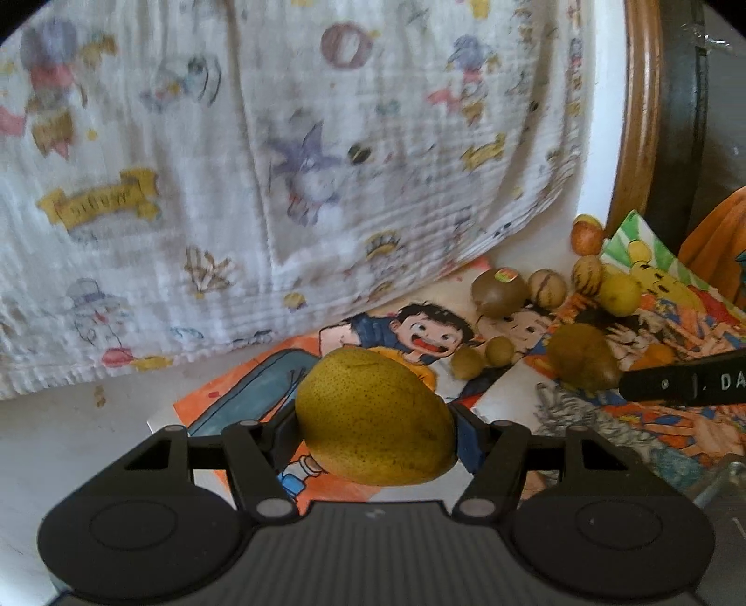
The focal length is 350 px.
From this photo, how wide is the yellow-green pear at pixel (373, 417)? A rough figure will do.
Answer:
about 2 inches
